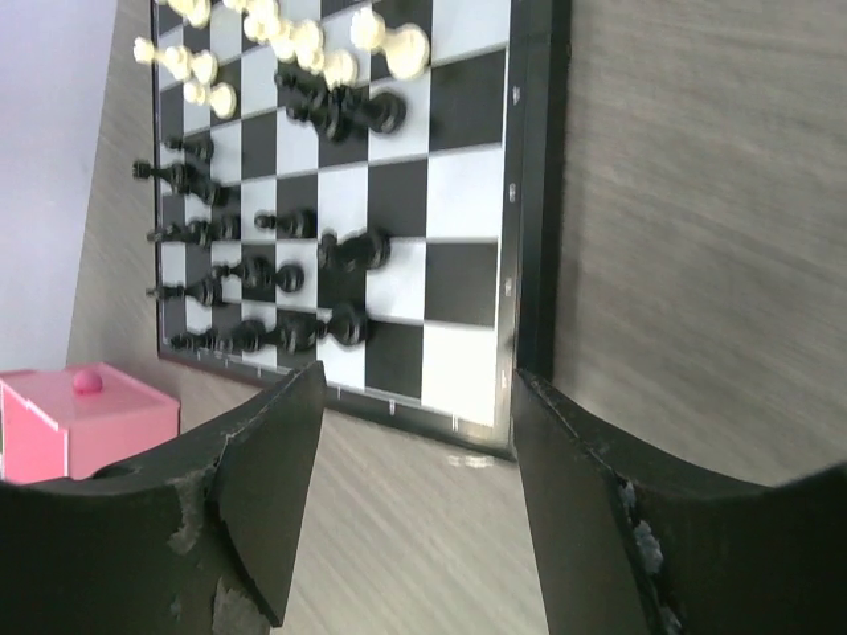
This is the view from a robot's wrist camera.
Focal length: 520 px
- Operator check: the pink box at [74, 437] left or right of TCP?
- Left.
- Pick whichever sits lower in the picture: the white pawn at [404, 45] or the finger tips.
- The finger tips.
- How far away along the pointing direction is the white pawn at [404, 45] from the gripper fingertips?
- 11.2 centimetres.
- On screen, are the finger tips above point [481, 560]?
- Yes.
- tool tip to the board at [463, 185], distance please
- 7.4 centimetres.
